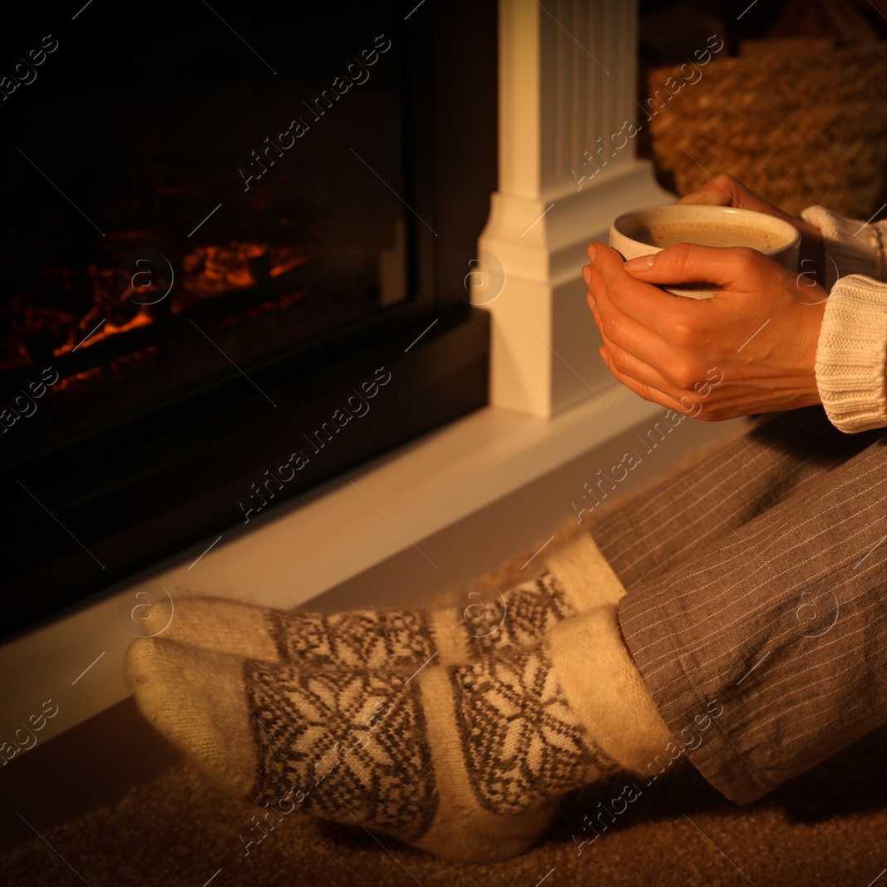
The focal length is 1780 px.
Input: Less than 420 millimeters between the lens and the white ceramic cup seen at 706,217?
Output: nope
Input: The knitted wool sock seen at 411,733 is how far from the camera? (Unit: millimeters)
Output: roughly 1021 millimeters
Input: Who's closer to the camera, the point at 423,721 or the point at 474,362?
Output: the point at 423,721
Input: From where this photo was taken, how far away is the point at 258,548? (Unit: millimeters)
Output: roughly 1313 millimeters
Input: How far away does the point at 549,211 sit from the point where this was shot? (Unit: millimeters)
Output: roughly 1499 millimeters
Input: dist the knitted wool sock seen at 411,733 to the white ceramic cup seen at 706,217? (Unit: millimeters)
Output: roughly 346 millimeters
